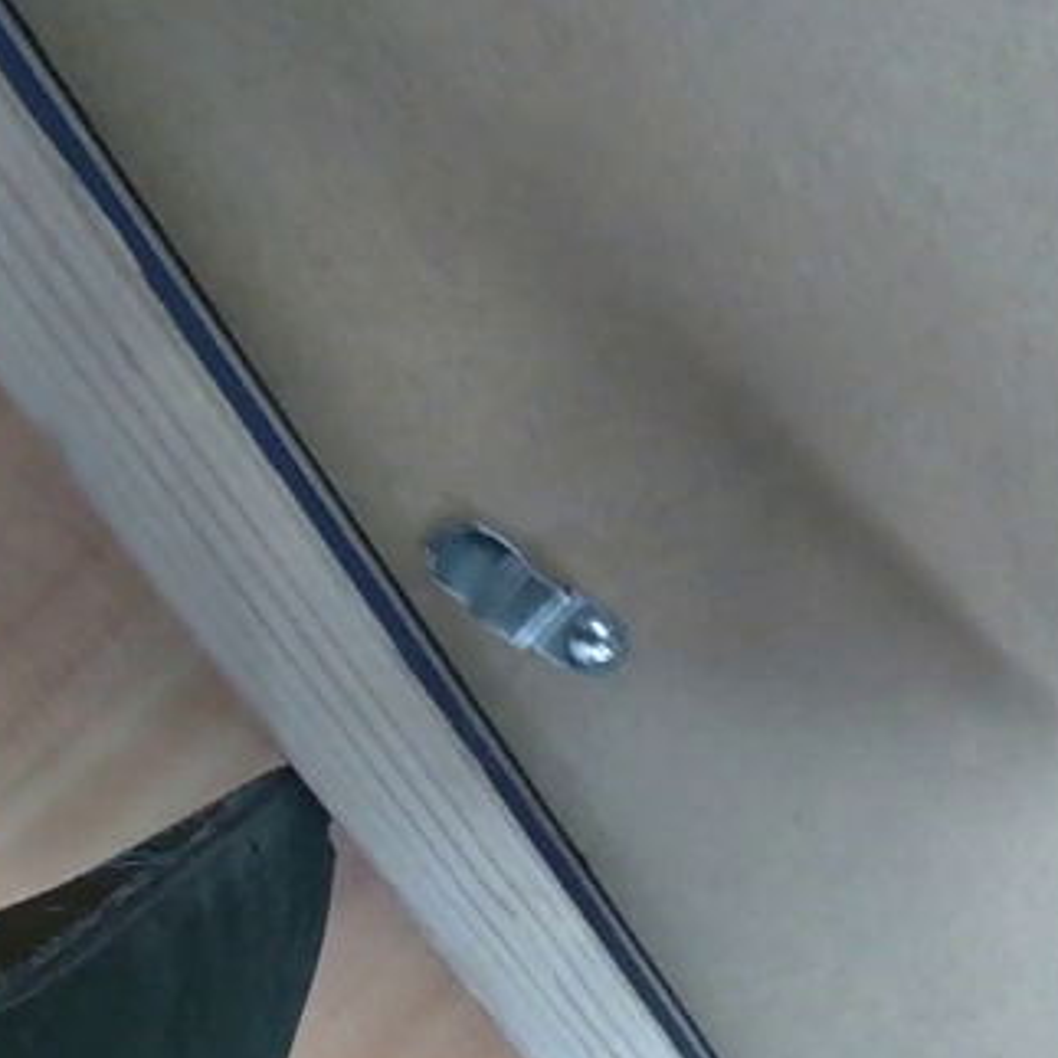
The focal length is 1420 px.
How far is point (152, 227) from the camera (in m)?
0.120
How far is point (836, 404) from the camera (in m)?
0.141
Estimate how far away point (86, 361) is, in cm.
11.6
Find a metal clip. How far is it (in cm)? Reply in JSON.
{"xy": [545, 620], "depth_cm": 14.3}
